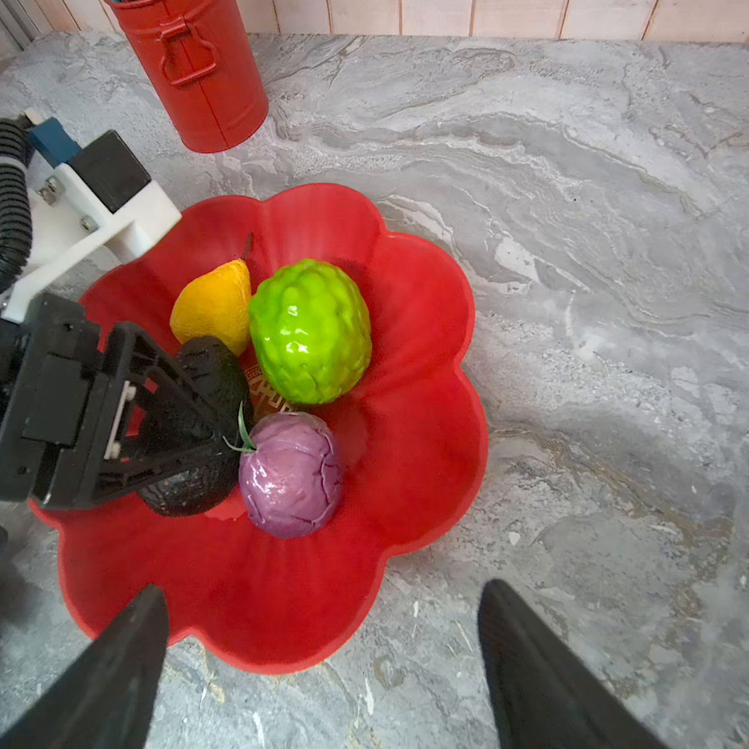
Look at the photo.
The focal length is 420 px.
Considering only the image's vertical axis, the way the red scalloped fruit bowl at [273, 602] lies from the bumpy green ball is down.
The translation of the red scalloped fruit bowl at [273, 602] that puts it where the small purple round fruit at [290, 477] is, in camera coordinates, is 8 mm right, 55 mm up and 3 mm back.
